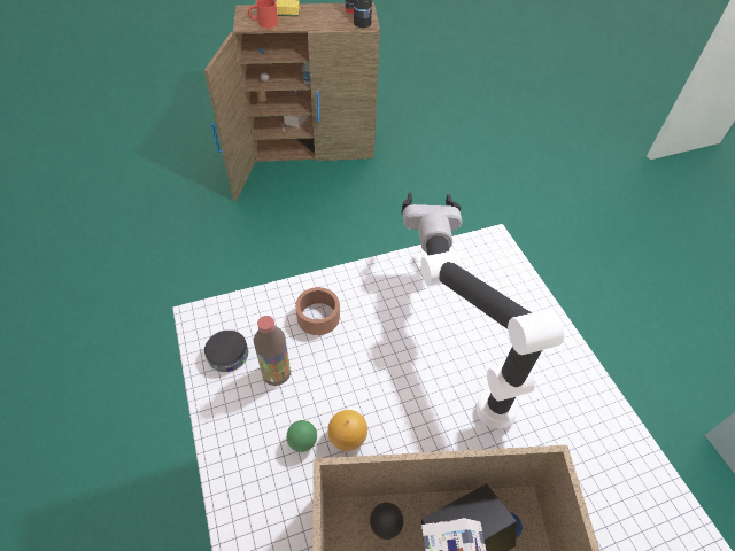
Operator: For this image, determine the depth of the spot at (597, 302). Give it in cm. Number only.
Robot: 223.7
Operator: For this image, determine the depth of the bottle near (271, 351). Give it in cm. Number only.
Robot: 99.0
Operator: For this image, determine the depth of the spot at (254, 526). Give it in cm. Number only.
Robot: 92.4
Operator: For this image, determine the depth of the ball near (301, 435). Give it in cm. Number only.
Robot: 96.9
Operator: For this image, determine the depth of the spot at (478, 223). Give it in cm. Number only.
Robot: 250.6
